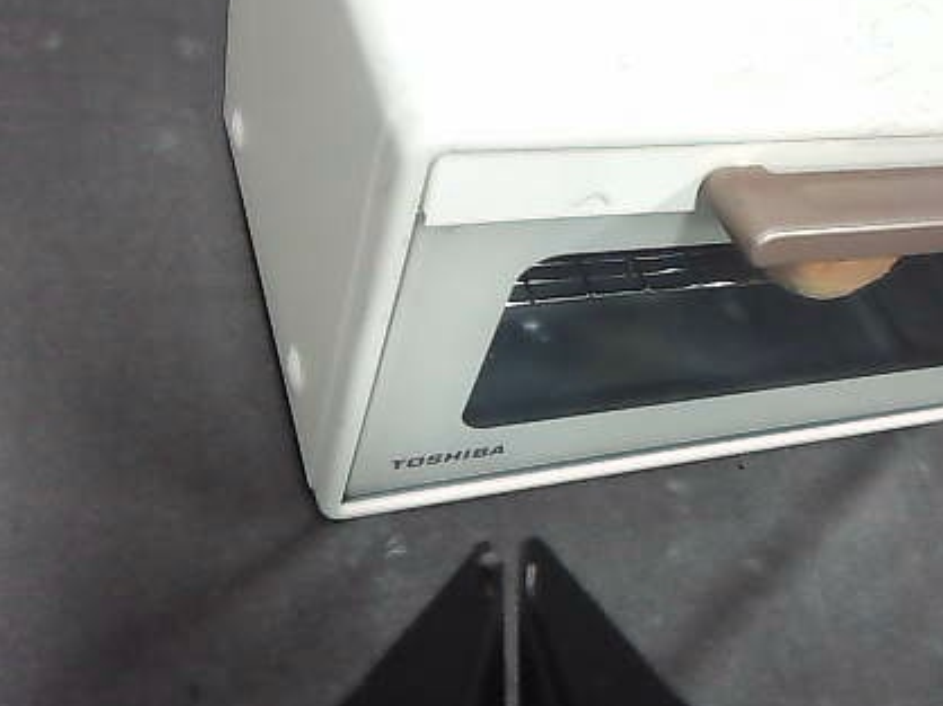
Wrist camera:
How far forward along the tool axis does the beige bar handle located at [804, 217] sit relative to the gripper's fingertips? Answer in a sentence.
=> Counting only the direction the gripper points, the beige bar handle located at [804, 217] is ahead of the jaw tips by 5in.
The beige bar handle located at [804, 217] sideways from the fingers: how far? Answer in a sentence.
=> Relative to the jaws, the side-to-side position of the beige bar handle located at [804, 217] is 3in right.
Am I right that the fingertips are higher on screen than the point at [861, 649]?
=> Yes.
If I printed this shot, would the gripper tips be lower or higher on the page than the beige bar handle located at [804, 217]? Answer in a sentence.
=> The gripper tips are lower in the shot.
